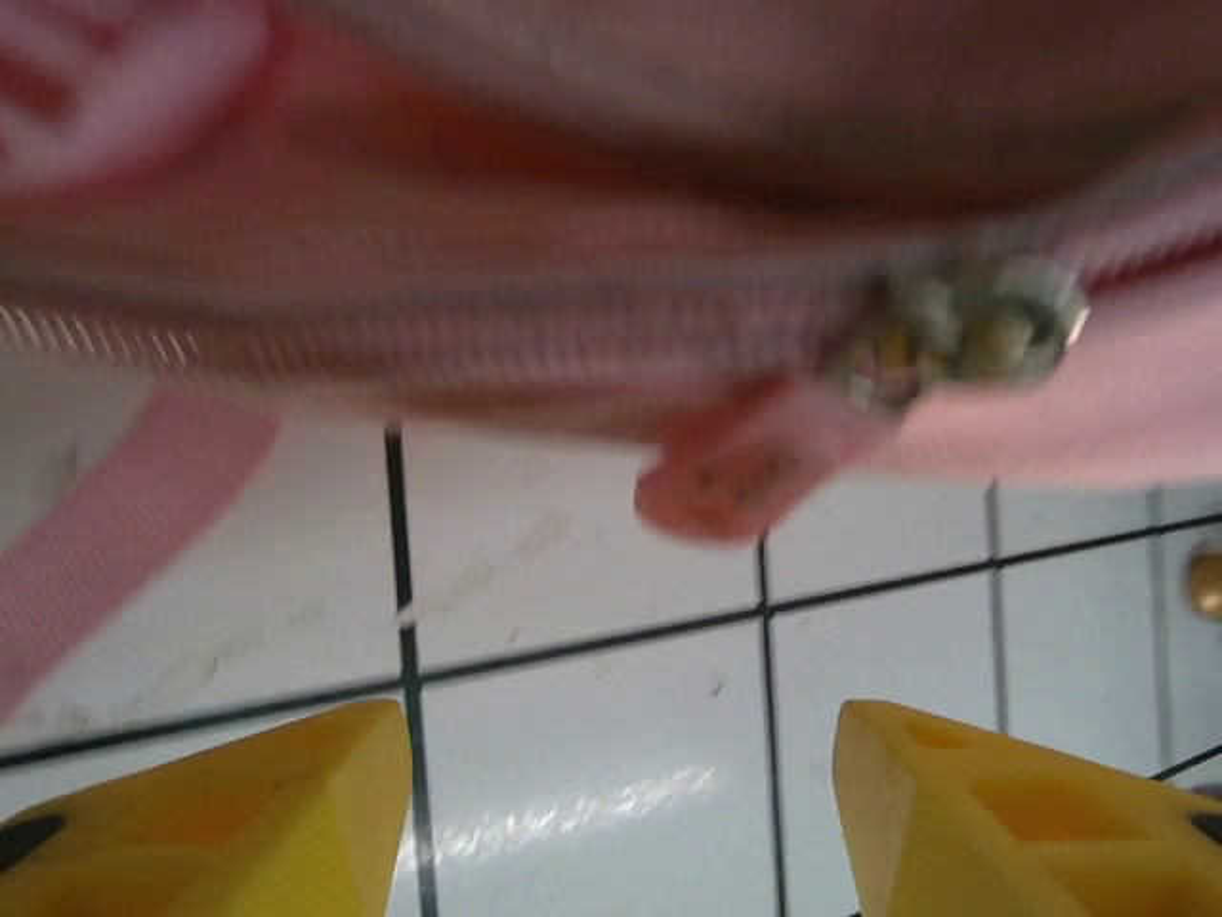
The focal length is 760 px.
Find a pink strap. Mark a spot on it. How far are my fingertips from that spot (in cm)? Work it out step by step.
Where the fingertips would meet: pixel (618, 738), depth ≈ 9.4 cm
Pink strap: pixel (115, 537), depth ≈ 14.0 cm
Forward = object depth - fingertip depth = 14.0 - 9.4 = 4.6 cm
Right of the fingertips ≈ -9.4 cm
Down from the fingertips ≈ -2.0 cm
Straight-line distance = √(forward² + right² + down²) = √(4.6² + (-9.4)² + (-2.0)²) = 10.7 cm
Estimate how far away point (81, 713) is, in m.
0.141
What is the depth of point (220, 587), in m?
0.152
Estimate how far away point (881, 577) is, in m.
0.234
